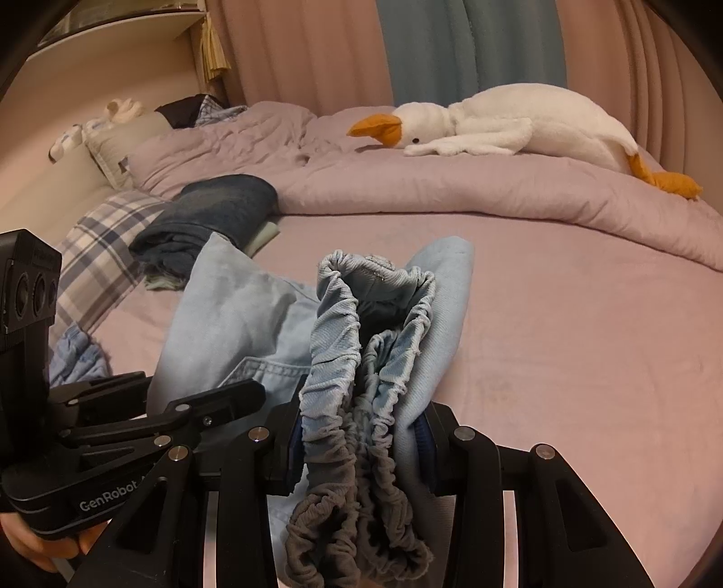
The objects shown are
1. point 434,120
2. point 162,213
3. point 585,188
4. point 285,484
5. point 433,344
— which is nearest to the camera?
point 285,484

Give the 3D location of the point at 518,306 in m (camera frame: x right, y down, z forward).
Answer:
(0.159, -0.002, 0.251)

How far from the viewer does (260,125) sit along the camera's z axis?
0.822m

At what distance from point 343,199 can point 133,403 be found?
41.5 centimetres

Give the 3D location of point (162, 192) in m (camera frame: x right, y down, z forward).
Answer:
(-0.533, -0.312, 0.563)

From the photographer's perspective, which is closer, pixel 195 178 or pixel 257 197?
pixel 257 197

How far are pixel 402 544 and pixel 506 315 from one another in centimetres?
22.9

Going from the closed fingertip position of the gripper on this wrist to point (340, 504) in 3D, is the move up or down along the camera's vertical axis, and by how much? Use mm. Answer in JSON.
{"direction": "down", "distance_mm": 26}

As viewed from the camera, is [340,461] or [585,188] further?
[585,188]

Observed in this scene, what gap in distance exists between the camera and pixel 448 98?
858 millimetres

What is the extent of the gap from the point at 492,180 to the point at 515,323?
244 millimetres

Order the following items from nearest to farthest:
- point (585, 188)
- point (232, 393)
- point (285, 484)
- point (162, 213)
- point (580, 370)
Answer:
point (285, 484), point (232, 393), point (580, 370), point (585, 188), point (162, 213)

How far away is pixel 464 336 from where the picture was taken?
23.9 centimetres

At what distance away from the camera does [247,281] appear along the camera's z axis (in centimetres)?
15.4

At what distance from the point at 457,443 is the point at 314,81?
55.04 inches

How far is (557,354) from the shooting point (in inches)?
7.92

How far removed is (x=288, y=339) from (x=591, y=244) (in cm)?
42.1

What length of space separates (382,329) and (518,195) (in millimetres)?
364

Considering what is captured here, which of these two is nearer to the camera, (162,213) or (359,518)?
(359,518)

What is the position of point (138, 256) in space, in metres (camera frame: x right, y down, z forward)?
(-0.377, -0.089, 0.356)

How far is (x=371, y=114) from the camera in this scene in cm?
79.2

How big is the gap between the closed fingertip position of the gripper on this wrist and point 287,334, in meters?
0.056

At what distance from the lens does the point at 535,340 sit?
0.219 meters

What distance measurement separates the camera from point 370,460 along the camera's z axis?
0.284 feet

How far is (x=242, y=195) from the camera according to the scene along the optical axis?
0.396 metres

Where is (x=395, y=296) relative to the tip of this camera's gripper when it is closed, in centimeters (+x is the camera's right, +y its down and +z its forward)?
(1.3, -4.1, -1.8)

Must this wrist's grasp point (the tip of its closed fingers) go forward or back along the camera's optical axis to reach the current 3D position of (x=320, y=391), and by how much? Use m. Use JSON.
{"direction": "back", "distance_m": 0.044}
